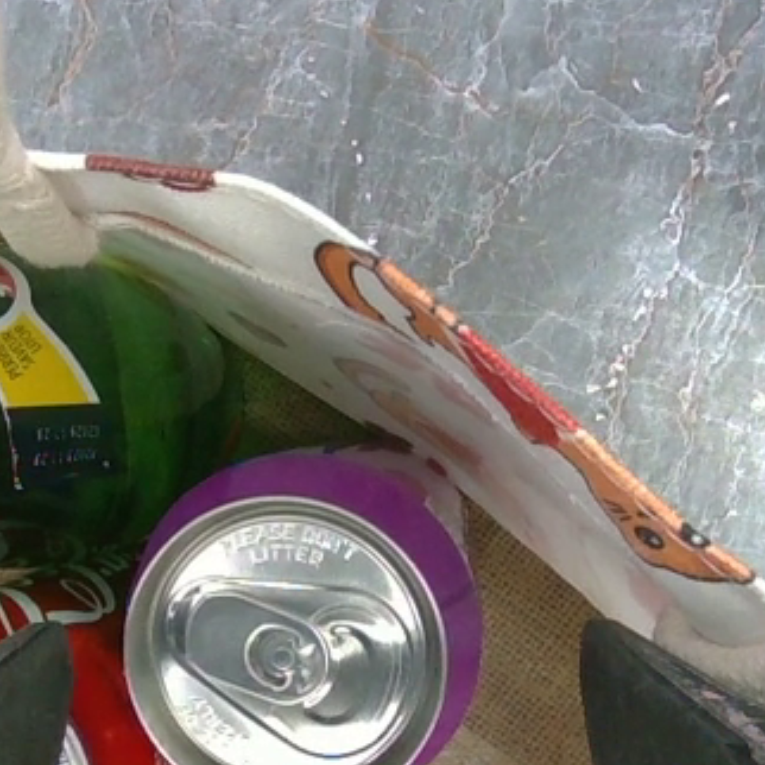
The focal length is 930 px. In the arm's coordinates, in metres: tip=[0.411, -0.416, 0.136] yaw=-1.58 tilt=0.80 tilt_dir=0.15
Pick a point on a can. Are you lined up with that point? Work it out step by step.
Can: at (302, 616)
Spot straight below the gripper: (320, 633)
Offset right in the picture: about -0.003 m
Offset up in the picture: about 0.003 m
Picture right, in the arm's axes = (cos(yaw), sin(yaw)) = (cos(-1.58), sin(-1.58)) = (-0.009, -1.000)
Picture up, in the arm's axes = (-sin(yaw), cos(yaw)) = (1.000, -0.009)
Move = offset right * picture right + offset up * picture up = -0.003 * (-0.009, -1.000) + 0.003 * (1.000, -0.009) = (0.003, 0.003) m
New position = tip + move = (0.411, -0.416) + (0.003, 0.003) = (0.414, -0.413) m
Distance to move = sqrt(0.003^2 + 0.003^2) = 0.004 m
Lined up (within 0.02 m)? 0.004 < 0.02, so yes
